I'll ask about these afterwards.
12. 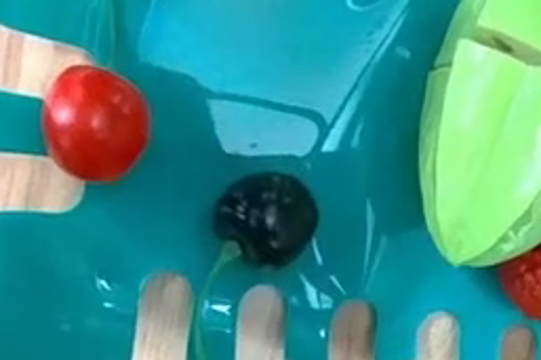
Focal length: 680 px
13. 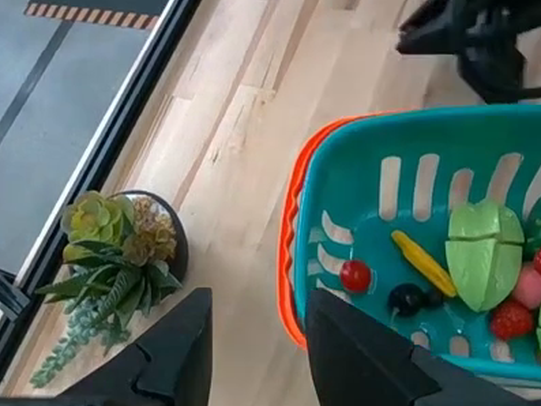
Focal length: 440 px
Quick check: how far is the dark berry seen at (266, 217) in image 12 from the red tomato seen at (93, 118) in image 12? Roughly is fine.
45 mm

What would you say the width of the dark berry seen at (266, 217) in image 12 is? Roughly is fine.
25 mm

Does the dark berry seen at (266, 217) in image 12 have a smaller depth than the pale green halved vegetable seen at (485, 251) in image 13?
yes

